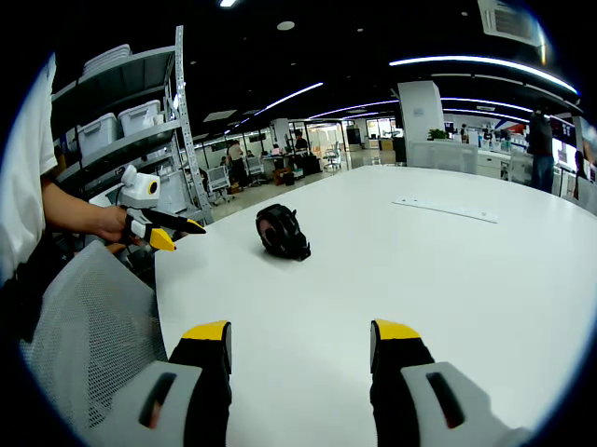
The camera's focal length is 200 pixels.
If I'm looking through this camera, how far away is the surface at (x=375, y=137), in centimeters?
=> It's about 482.1 cm away.
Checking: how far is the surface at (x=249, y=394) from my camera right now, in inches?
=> 5.0 in.
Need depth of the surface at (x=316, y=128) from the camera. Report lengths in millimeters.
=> That's 5030 mm.
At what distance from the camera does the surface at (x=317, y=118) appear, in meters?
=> 4.891 m or so.
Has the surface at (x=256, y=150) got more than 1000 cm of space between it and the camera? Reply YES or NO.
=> NO
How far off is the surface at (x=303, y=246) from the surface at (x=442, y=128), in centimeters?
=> Around 533.0 cm, point to point.
